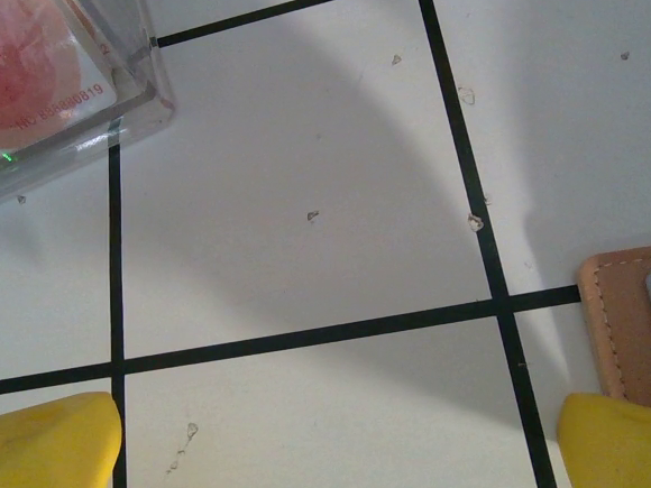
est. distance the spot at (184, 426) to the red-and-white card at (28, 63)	4.1 inches
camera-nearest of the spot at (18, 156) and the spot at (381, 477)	The spot at (381, 477)
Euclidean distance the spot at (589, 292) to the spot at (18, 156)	6.5 inches
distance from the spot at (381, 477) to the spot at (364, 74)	4.1 inches
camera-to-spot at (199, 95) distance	5.3 inches
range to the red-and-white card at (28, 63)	4.8 inches
